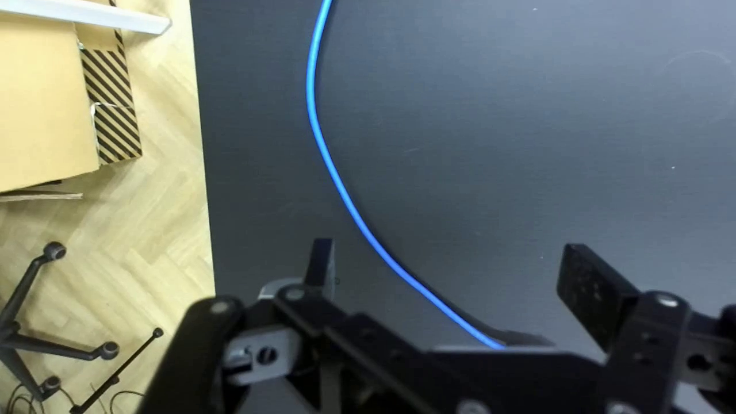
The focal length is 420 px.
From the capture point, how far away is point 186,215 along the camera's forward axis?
1.503 m

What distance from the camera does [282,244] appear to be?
0.403 m

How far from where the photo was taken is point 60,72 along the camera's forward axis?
1.139 metres

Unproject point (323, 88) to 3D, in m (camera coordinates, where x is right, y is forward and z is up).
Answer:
(-0.039, 0.347, 0.100)

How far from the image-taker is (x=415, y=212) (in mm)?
360

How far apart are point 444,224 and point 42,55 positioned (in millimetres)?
1230

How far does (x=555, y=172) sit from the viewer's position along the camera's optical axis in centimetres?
32.4

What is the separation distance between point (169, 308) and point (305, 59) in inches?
62.72

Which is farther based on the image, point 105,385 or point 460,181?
point 105,385

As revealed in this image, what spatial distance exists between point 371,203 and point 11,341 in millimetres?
2103

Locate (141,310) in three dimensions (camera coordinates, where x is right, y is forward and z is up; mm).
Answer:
(-924, 1704, -408)

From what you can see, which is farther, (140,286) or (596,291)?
(140,286)

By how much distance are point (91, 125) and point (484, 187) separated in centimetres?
130.7

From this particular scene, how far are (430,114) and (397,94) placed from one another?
0.031m

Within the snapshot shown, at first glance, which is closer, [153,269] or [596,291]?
[596,291]

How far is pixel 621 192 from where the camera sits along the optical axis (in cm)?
31.7

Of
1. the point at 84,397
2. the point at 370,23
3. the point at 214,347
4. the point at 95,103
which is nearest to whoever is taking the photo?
the point at 214,347

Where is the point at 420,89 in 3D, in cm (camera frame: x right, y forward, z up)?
(3.8, 32.9, 9.3)

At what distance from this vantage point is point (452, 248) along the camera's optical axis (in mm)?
362

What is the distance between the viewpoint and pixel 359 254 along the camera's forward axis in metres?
0.386

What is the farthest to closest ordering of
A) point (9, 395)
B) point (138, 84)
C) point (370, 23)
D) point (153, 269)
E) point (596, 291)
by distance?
point (9, 395), point (153, 269), point (138, 84), point (370, 23), point (596, 291)

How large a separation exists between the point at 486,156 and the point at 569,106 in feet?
0.223

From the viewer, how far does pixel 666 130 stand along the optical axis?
298 millimetres
